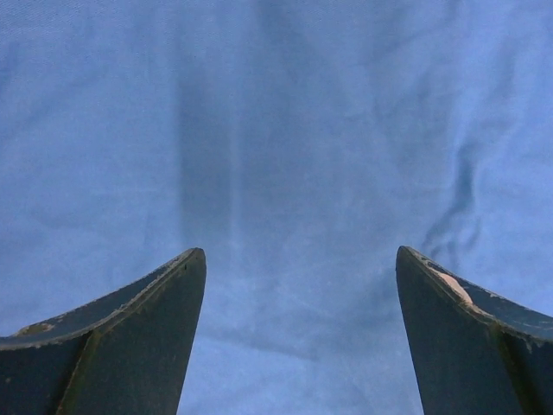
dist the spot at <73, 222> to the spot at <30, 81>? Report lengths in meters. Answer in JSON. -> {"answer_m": 0.071}
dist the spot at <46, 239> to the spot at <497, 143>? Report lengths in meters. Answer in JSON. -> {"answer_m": 0.242}
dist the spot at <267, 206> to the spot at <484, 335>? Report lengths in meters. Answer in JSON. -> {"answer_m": 0.134}
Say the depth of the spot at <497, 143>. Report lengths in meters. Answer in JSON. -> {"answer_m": 0.187}
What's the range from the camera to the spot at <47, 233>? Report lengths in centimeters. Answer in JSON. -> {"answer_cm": 20.2}
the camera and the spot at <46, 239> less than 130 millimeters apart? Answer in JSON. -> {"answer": false}
